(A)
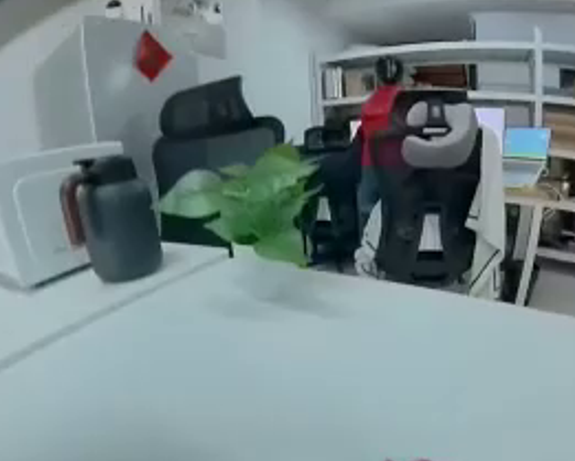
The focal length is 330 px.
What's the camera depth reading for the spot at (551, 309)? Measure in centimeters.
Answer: about 176.0 cm
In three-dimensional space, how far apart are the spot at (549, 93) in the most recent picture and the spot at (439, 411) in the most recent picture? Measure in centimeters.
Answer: about 322.9 cm
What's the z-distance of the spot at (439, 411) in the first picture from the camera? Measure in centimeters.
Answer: about 22.8 cm
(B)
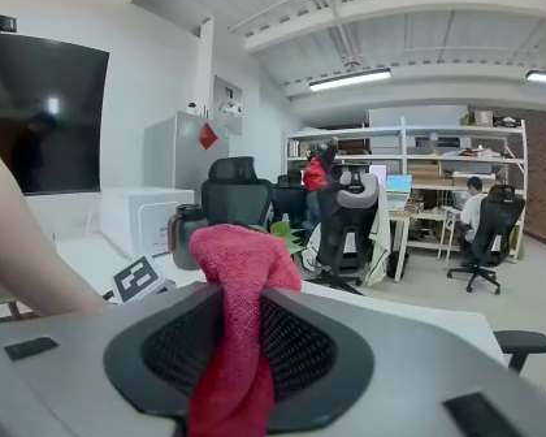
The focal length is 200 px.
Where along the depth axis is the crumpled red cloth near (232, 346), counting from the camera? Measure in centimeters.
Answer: about 10.3 cm
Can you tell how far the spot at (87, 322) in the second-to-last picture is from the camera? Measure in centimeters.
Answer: about 42.4 cm
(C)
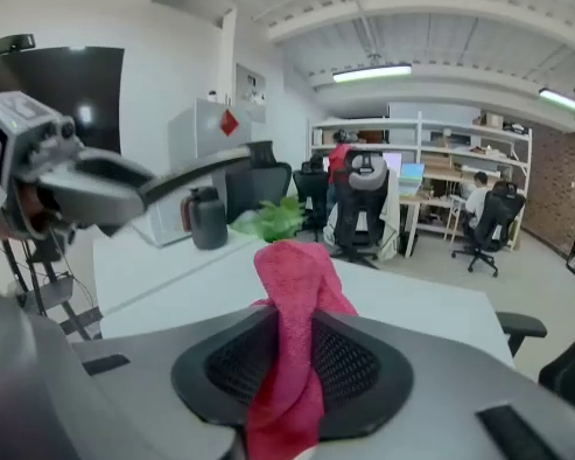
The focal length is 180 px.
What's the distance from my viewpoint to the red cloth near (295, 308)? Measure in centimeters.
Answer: about 10.9 cm
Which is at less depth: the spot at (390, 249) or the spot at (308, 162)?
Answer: the spot at (390, 249)
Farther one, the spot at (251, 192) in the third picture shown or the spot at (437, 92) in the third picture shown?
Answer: the spot at (437, 92) in the third picture shown
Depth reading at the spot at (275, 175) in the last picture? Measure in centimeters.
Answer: about 106.0 cm
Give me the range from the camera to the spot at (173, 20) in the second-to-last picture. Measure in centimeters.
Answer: about 126.4 cm
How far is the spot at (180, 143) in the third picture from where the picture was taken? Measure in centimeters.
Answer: about 113.9 cm
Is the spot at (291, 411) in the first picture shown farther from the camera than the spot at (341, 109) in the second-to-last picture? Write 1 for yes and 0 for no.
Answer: 0
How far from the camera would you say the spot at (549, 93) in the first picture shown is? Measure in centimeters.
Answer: about 236.1 cm
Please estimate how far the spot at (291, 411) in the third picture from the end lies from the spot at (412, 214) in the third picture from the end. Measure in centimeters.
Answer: about 127.8 cm
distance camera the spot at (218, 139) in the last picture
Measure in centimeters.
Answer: about 112.6 cm
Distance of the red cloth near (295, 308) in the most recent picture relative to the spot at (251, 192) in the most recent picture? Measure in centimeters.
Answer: about 111.6 cm
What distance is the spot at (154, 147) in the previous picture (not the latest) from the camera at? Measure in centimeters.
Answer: about 122.3 cm
